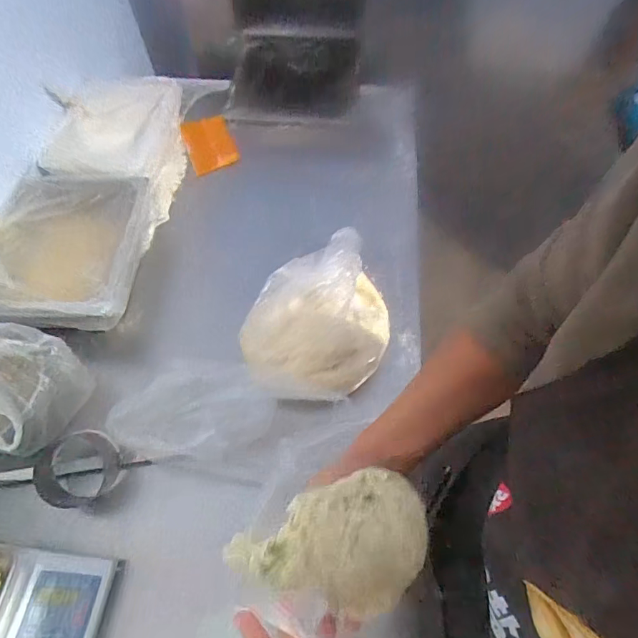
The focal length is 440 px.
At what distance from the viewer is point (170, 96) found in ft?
3.62

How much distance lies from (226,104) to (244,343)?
0.81 m

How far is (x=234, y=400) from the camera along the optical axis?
2.186 feet

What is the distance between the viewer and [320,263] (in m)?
0.80

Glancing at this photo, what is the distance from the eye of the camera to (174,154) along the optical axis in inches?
42.74

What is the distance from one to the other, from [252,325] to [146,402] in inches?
7.89

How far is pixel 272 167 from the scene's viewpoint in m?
1.15

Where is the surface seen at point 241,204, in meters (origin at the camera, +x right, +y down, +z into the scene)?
(-0.205, -0.301, 1.171)

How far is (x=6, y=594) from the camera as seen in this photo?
550 mm

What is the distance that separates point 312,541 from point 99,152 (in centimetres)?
102.8

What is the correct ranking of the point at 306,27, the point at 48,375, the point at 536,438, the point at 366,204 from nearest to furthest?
the point at 536,438 < the point at 48,375 < the point at 366,204 < the point at 306,27

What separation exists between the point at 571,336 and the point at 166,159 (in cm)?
99.9

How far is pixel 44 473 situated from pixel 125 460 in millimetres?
121

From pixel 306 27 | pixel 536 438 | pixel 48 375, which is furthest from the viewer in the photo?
pixel 306 27

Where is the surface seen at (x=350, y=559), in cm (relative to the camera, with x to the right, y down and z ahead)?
(2.5, 19.2, 35.5)

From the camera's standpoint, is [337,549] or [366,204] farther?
[366,204]

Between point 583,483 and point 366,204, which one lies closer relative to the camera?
point 583,483

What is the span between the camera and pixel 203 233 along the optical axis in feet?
3.69

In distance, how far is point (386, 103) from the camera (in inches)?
49.44

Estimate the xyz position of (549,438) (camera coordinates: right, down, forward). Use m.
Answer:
(0.155, 0.080, 0.298)

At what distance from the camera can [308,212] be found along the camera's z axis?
1.31 m

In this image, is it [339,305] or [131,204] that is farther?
[131,204]

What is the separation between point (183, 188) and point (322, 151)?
375mm
